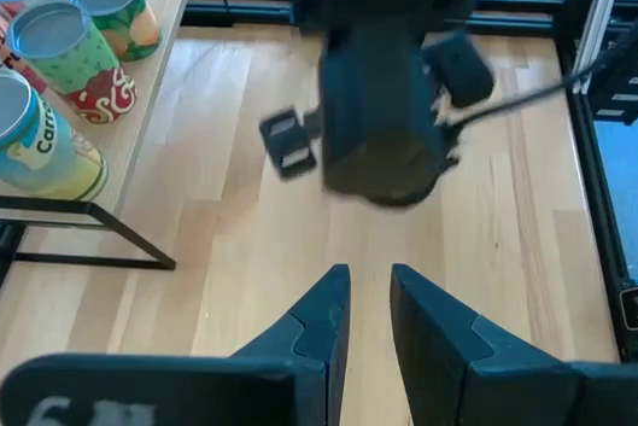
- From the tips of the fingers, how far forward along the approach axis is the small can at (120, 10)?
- roughly 30.2 cm
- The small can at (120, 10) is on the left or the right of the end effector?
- left
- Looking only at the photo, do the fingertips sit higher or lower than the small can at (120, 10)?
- lower
